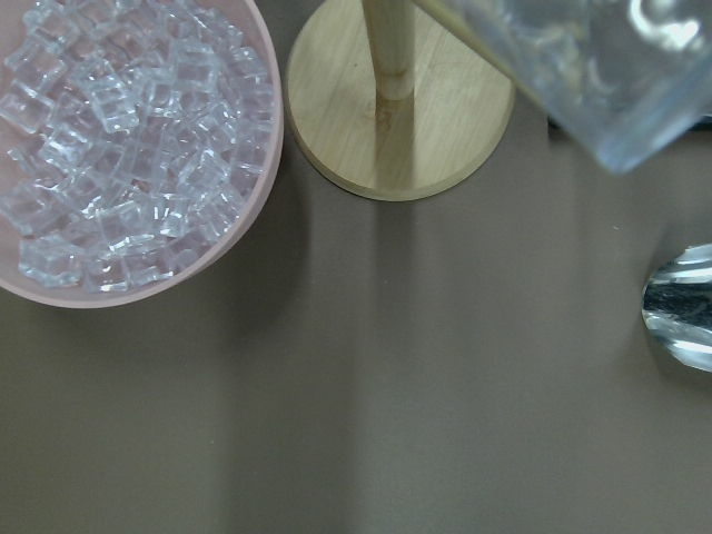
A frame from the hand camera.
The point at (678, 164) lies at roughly 32.8 centimeters from the camera.
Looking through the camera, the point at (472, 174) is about 34.0 centimeters away.
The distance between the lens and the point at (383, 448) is 34.1 centimeters.
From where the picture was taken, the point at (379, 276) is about 34.6 centimeters away.
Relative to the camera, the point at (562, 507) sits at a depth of 32.8 centimeters.
